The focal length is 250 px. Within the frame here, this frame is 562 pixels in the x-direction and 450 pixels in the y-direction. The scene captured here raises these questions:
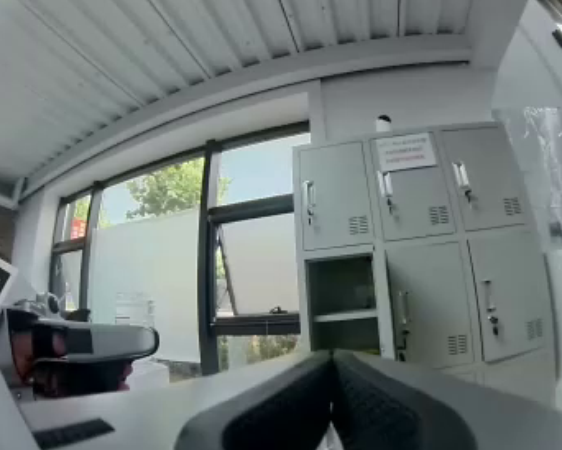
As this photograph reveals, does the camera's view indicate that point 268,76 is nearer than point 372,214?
No

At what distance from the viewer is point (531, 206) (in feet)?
2.031

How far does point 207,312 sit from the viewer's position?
176.3 centimetres

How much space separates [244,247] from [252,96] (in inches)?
44.76

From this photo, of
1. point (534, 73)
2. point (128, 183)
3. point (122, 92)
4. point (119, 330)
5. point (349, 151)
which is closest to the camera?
point (119, 330)

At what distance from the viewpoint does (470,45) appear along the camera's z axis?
1185 millimetres

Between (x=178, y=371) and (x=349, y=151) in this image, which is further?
(x=178, y=371)

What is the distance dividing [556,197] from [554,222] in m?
0.101

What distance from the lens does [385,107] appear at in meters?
1.416

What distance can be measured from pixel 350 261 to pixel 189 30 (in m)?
1.787

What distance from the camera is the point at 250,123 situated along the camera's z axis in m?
1.947

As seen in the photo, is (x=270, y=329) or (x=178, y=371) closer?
(x=270, y=329)

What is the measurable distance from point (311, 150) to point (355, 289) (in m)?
0.649

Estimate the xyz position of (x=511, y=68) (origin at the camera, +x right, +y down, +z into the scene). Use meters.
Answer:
(1.618, -1.192, 1.146)

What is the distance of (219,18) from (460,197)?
1.745 metres

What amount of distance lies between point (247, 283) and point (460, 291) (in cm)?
145.5

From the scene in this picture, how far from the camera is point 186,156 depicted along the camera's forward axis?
2.248 meters

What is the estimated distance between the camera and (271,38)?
1.515 metres

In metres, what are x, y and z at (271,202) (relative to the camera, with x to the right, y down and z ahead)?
(-0.066, -0.158, 1.778)

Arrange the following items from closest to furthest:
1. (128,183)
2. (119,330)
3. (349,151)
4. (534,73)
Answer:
(119,330) < (349,151) < (534,73) < (128,183)

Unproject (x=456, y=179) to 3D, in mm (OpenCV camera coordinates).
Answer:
(626, -170, 750)

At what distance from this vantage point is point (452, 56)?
4.145 feet

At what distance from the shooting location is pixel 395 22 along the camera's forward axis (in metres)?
1.286
